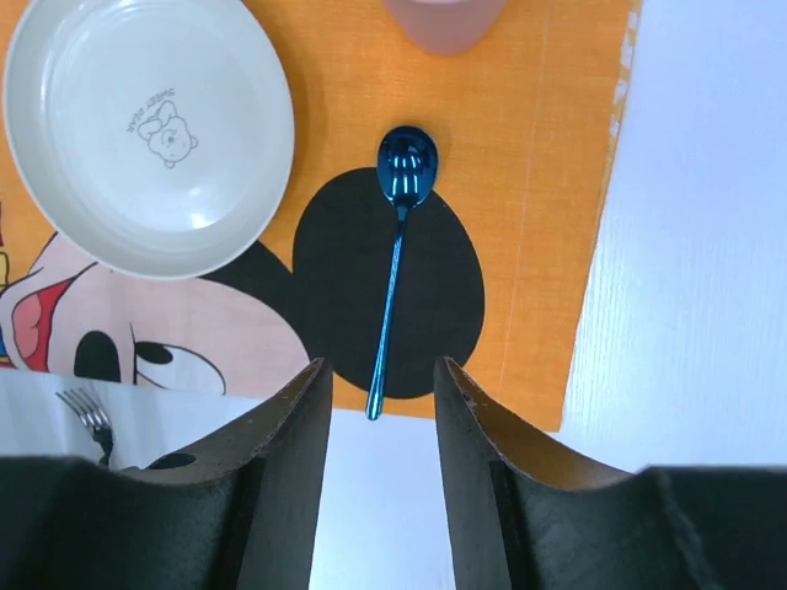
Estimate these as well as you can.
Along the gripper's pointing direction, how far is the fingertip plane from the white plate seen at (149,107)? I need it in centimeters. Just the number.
22.8
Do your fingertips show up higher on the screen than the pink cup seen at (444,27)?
no
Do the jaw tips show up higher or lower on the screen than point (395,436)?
higher
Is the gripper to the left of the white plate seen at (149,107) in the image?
no
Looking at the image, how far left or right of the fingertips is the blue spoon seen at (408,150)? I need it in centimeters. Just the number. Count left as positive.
-1.4
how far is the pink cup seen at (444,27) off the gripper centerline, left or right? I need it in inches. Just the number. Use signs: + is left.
-1.2
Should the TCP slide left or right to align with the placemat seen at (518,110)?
right
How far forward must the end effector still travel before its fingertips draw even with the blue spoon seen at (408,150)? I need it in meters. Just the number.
0.174
